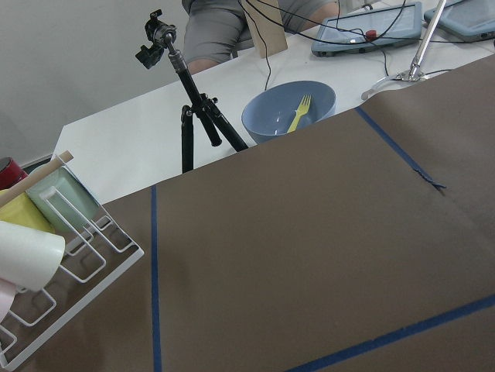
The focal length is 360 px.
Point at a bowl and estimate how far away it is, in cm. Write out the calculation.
Position in the image: (267, 116)
Edge pixels: (243, 124), (333, 91)
Apparent span = √((333 - 243)² + (124 - 91)²) = 96 px
Physical span ≈ 19.4 cm
Depth = focal length · physical span / apparent span = 360 · 19.4 / 96 = 72.7 cm
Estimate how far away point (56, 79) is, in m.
2.211
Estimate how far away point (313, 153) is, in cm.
59.1
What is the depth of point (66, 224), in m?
0.486
